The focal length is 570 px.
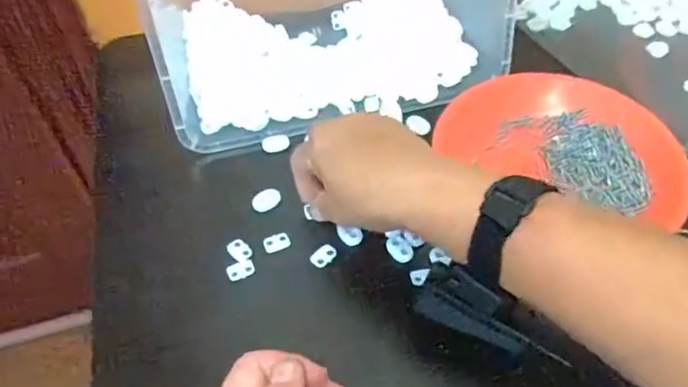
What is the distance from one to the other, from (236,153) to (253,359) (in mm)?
221

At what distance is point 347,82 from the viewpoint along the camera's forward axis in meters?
0.521

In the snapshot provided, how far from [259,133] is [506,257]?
259 mm

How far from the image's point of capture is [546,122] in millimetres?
489

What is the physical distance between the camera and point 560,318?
295 millimetres

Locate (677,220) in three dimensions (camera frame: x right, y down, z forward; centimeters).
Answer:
(24.4, 2.0, 40.5)

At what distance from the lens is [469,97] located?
0.486m

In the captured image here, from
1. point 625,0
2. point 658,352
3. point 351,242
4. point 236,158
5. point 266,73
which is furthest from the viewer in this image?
point 625,0

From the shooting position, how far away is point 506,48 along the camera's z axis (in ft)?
1.654

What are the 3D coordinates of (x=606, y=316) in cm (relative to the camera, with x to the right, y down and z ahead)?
(13.0, 6.1, 27.6)

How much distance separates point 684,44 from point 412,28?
28.1 centimetres

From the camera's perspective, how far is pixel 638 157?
0.448 meters

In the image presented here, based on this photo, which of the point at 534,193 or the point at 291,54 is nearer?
the point at 534,193

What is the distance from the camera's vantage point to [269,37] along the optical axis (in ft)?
1.823

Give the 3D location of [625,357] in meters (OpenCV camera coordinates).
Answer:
(0.140, 0.082, 0.277)

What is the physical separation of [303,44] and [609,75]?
29.8 cm

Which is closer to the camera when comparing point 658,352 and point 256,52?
point 658,352

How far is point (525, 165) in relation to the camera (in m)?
0.457

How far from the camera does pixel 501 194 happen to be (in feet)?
1.039

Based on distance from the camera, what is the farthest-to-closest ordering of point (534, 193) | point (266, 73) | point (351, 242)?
1. point (266, 73)
2. point (351, 242)
3. point (534, 193)

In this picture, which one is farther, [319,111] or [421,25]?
[421,25]

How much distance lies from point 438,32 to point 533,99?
0.401 ft

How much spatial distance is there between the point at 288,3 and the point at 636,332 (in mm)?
541
